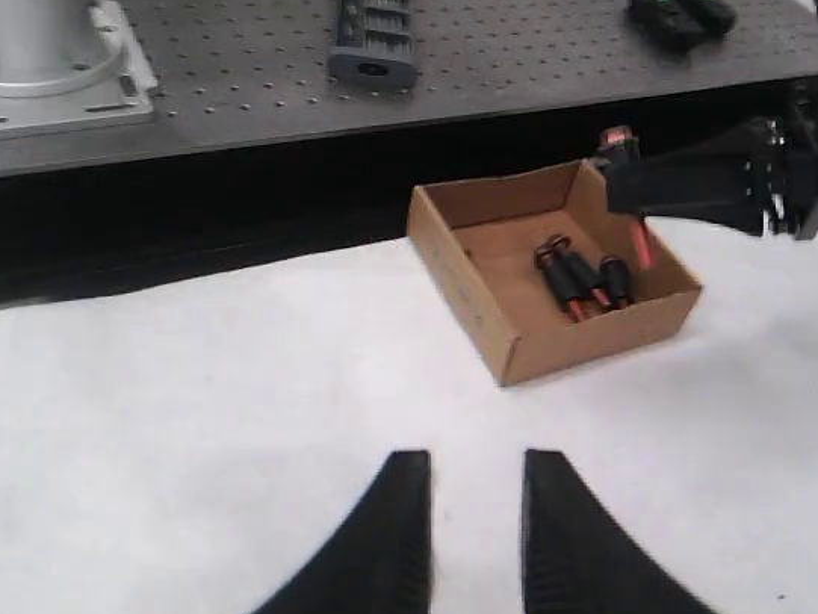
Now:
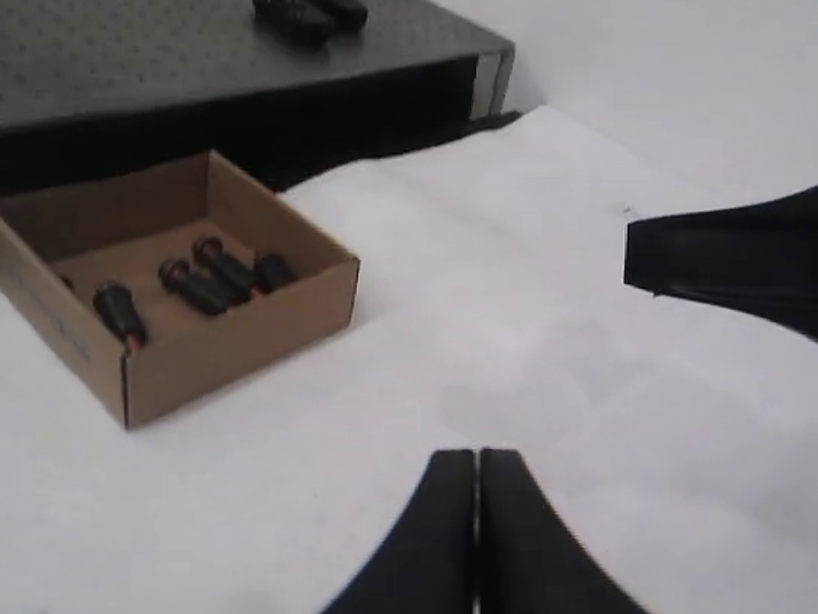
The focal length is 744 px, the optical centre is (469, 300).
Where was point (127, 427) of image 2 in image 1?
[502, 385]
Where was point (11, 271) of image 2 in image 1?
[430, 241]
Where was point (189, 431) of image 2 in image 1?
[542, 403]
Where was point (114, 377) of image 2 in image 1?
[501, 350]
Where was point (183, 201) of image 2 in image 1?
[551, 196]
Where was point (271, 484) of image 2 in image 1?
[601, 465]
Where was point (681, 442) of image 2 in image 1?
out of view
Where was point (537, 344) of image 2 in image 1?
out of view
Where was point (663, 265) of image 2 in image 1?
moved
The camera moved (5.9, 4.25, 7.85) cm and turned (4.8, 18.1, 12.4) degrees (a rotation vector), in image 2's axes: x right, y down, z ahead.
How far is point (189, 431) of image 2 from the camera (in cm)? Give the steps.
Match in image 1: (542, 403)
Lens distortion: small
Without the rotation = (542, 403) rotated by (-4.8, -18.1, -12.4) degrees = (334, 477)
Disparity in x = 334 - 189 = 145 px
Pixels from centre = 334 - 469 = -135 px
Depth = (focal length * move right - pixels from centre * move ahead) / disparity = (744 * 5.9 - (-135) * 7.85) / 145 = (4389.6 - (-1059.75)) / 145 = 5449.35 / 145 = 37.6 cm
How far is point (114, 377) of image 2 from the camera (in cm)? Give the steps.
Match in image 1: (501, 350)
Lens distortion: small
Without the rotation = (501, 350) rotated by (-4.8, -18.1, -12.4) degrees = (279, 434)
Disparity in x = 279 - 114 = 165 px
Pixels from centre = 279 - 469 = -190 px
Depth = (focal length * move right - pixels from centre * move ahead) / disparity = (744 * 5.9 - (-190) * 7.85) / 165 = (4389.6 - (-1491.5)) / 165 = 5881.1 / 165 = 35.6 cm
